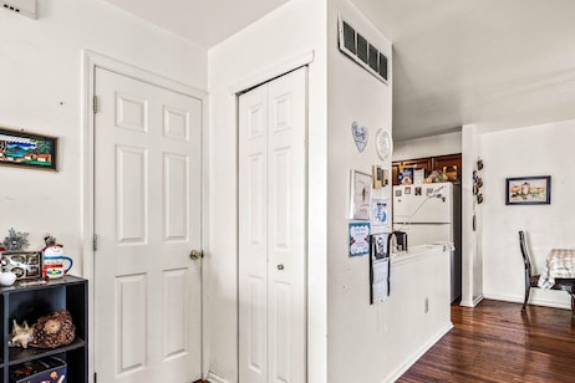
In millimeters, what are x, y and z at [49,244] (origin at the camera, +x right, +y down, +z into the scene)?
(-1205, 270, 1675)

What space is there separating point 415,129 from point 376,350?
3576 mm

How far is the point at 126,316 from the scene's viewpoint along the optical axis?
2.02m

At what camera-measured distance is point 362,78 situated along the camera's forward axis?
2.30m

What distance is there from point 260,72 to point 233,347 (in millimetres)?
1847

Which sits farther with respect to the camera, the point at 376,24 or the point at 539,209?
the point at 539,209

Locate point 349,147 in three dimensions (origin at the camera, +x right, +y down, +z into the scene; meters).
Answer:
(0.36, -0.26, 2.11)

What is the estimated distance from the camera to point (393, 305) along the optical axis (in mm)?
2570

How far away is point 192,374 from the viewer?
234cm

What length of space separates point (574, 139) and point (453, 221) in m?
1.80

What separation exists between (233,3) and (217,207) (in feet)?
4.27

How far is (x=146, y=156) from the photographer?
219 cm

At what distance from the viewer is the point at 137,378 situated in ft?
6.68

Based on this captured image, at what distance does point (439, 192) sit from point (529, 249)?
60.8 inches

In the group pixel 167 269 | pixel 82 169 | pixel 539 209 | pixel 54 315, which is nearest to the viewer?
pixel 54 315

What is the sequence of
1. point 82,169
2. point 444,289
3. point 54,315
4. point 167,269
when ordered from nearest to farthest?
1. point 54,315
2. point 82,169
3. point 167,269
4. point 444,289

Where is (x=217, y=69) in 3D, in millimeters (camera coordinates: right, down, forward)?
(-518, -881, 2576)

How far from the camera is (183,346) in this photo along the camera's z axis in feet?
7.57

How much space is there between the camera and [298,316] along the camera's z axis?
6.47 feet

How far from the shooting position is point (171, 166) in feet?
7.62

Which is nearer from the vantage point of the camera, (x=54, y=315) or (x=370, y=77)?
(x=54, y=315)

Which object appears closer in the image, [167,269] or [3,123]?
[3,123]

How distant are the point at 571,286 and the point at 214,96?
14.5 ft
